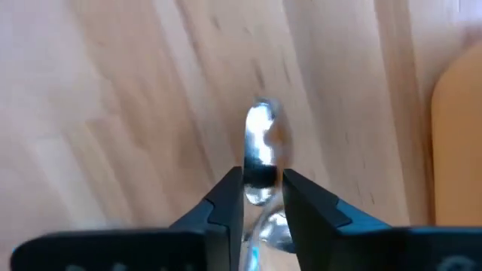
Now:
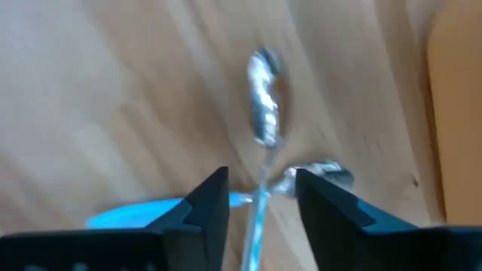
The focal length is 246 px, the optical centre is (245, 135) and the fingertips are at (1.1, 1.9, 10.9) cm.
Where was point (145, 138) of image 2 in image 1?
[117, 161]
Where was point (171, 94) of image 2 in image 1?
[154, 122]
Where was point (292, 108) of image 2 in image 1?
[289, 156]
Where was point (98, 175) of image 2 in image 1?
[54, 196]
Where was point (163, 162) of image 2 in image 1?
[134, 189]
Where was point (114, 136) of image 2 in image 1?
[80, 154]
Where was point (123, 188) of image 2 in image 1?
[80, 213]
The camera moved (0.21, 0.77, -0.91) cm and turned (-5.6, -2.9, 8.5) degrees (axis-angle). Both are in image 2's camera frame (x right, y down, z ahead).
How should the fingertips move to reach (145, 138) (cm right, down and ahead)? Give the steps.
In image 1: (117, 161)
Lens distortion: small, but the point shifts too little to triangulate reliably
Estimated depth ≈ 13.4 cm
Right of the camera = (x - centre x) * depth / focal length = (145 - 245) * 13.4 / 246 = -5.4 cm
Down from the camera = (y - centre y) * depth / focal length = (138 - 135) * 13.4 / 246 = 0.2 cm
Offset = (right, down, depth) - fingertips = (-5.4, 0.2, 13.4) - (1.1, 1.9, 10.9) = (-6.5, -1.7, 2.5) cm
Between the fingers? no
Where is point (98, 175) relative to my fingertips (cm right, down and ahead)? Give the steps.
In image 1: (54, 196)
Lens distortion: small, but the point shifts too little to triangulate reliably
Estimated depth ≈ 13.7 cm
Right of the camera = (x - centre x) * depth / focal length = (98 - 245) * 13.7 / 246 = -8.2 cm
Down from the camera = (y - centre y) * depth / focal length = (175 - 135) * 13.7 / 246 = 2.2 cm
Offset = (right, down, depth) - fingertips = (-8.2, 2.2, 13.7) - (1.1, 1.9, 10.9) = (-9.3, 0.3, 2.8) cm
Between the fingers? no
